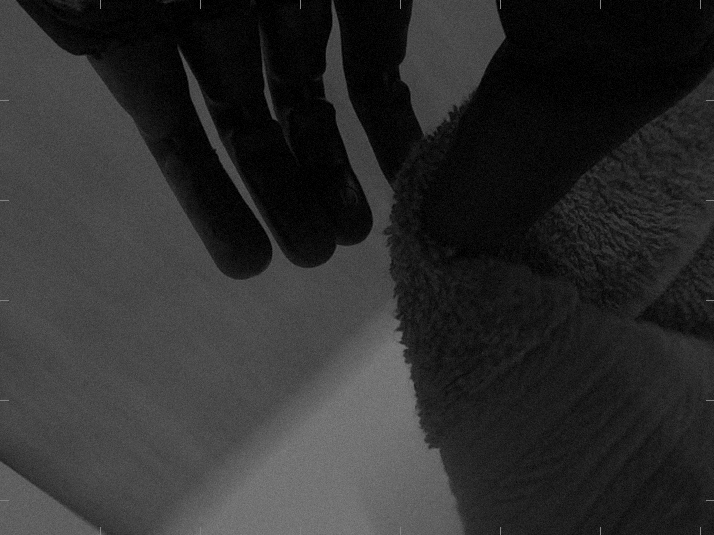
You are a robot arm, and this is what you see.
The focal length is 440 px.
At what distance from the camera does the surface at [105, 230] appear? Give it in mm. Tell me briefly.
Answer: Looks like 527 millimeters.
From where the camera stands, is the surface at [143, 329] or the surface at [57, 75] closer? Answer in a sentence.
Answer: It's the surface at [57, 75].
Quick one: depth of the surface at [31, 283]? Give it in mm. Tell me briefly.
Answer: About 508 millimeters from the camera.
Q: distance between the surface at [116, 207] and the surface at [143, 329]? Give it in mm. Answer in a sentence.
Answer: My estimate is 157 millimeters.
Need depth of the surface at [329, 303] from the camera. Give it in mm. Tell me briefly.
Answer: Roughly 652 millimeters.
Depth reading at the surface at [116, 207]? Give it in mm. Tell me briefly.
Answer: About 528 millimeters from the camera.
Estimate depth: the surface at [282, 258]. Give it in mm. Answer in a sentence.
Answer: The camera is 617 millimeters from the surface at [282, 258].
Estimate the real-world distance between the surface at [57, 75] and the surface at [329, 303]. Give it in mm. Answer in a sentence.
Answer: That's roughly 431 millimeters.
